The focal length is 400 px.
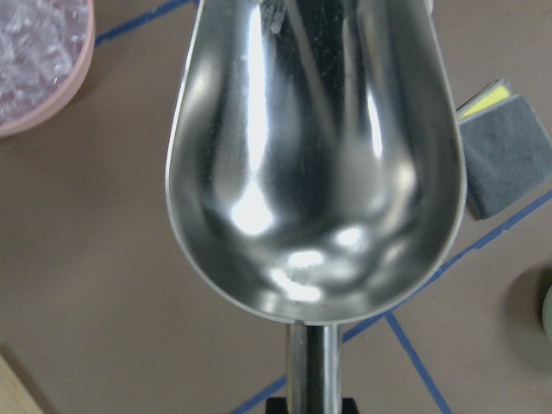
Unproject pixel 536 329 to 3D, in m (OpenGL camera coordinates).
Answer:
(0.311, -0.148, -0.477)

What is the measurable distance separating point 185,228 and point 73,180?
0.326 meters

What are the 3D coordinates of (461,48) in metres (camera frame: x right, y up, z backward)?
(0.215, 0.184, -0.465)

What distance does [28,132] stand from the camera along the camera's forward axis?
14.81 inches

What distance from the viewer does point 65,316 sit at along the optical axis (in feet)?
1.246

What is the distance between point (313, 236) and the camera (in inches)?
4.10

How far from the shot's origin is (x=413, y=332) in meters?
0.447

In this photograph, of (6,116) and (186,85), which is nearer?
(186,85)

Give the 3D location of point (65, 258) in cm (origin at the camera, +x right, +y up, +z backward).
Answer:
(-20.2, -5.0, -38.1)

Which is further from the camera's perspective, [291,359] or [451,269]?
[451,269]

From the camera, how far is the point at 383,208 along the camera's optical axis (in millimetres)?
106

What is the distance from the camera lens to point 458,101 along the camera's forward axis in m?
0.463

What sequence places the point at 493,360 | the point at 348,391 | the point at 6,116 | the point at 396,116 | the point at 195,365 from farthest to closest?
the point at 493,360 → the point at 348,391 → the point at 195,365 → the point at 6,116 → the point at 396,116

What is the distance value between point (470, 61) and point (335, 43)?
0.428 meters

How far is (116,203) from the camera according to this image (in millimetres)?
390

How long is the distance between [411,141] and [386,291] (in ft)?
0.140

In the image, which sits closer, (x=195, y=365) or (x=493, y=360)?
(x=195, y=365)

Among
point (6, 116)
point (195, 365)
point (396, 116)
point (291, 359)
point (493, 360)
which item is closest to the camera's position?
point (291, 359)

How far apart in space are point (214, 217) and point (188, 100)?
0.034m

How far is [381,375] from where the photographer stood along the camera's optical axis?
43.9cm

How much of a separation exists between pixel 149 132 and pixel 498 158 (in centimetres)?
38.5

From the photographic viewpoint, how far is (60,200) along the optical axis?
0.381 meters

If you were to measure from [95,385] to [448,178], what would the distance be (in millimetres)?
397
